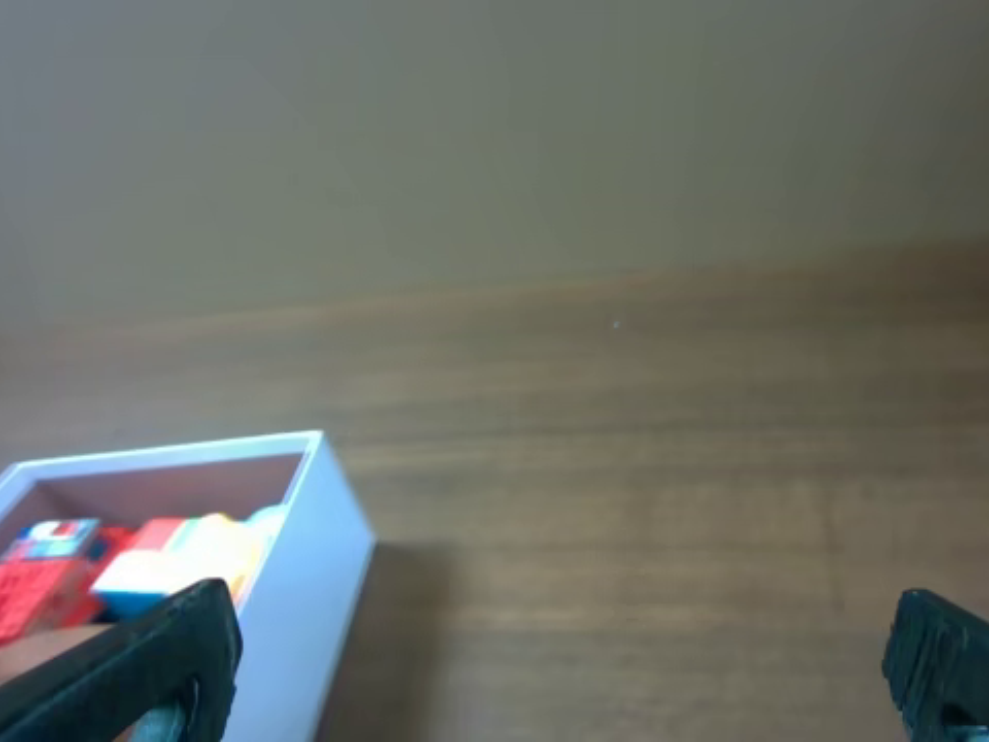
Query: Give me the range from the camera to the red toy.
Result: The red toy lies at roughly 32.5cm from the camera.
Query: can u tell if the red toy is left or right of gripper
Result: The side of the gripper that the red toy is on is the left.
